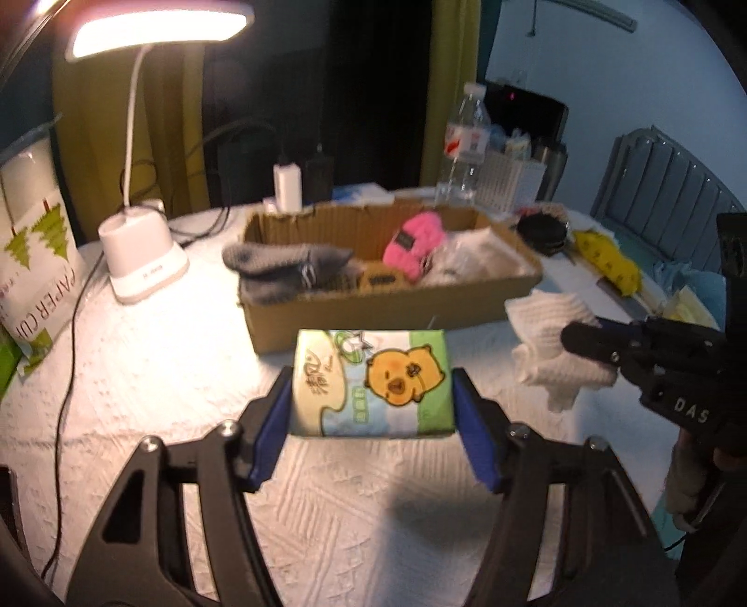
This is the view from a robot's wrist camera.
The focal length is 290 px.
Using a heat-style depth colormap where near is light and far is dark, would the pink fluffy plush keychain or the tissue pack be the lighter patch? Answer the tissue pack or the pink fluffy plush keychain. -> the tissue pack
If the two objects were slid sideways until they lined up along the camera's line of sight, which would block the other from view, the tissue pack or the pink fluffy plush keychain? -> the tissue pack
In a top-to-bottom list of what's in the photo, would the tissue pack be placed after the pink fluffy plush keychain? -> yes
